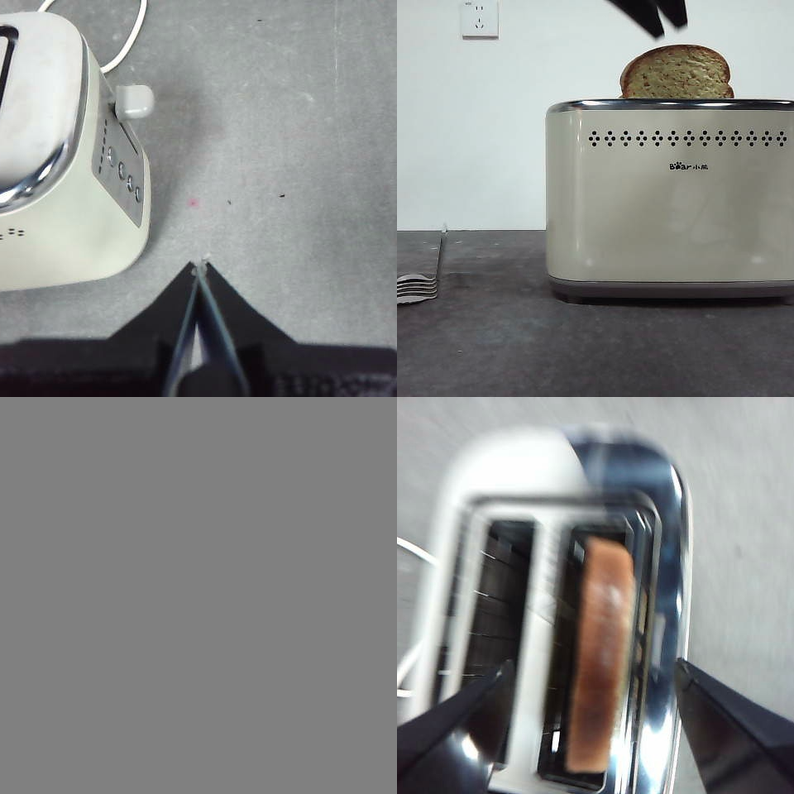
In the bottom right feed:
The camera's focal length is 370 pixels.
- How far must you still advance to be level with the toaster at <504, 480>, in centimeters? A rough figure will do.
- 14 cm from the fingertips.
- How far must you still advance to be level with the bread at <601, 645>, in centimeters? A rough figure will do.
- 6 cm from the fingertips.
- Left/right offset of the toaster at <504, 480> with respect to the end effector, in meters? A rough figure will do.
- Maybe 0.06 m to the left.
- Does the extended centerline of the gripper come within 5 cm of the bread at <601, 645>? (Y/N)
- Y.
